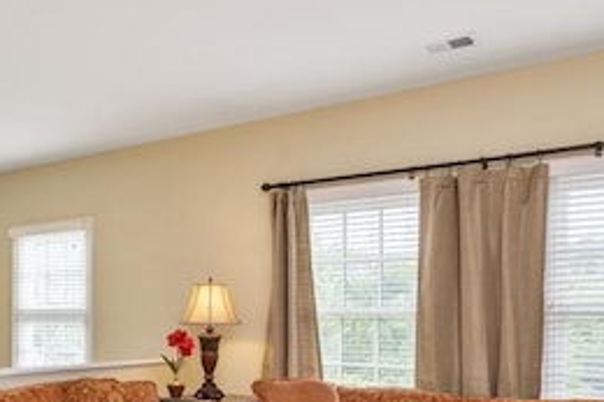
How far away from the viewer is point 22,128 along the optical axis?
499cm

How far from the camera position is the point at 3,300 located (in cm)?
619

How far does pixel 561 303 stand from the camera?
3.87 metres

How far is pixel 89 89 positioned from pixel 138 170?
1.33 m

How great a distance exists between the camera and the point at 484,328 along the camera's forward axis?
3.89 m

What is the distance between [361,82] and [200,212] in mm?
1538

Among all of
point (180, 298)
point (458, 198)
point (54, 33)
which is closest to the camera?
point (54, 33)

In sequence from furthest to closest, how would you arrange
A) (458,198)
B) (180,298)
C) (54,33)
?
(180,298) > (458,198) > (54,33)

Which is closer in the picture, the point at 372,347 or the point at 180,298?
the point at 372,347

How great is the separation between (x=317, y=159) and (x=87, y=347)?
2534 mm

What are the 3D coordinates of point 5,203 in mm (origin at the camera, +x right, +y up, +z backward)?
(-2749, -19, -6275)

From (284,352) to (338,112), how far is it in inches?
62.2

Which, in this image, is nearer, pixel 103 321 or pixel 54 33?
pixel 54 33

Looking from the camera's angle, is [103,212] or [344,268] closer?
[344,268]

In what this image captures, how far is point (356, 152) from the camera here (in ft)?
15.1

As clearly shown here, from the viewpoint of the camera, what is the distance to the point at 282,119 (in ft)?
16.1

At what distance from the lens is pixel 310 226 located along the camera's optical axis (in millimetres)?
4655

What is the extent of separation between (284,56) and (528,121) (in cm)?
137

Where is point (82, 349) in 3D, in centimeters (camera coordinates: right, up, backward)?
(-186, -125, -563)

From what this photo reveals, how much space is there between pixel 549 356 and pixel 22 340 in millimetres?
4460

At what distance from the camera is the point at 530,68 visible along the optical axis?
414 centimetres

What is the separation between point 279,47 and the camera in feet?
12.4

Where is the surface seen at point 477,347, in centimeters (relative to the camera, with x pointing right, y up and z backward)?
(94, -81, -386)
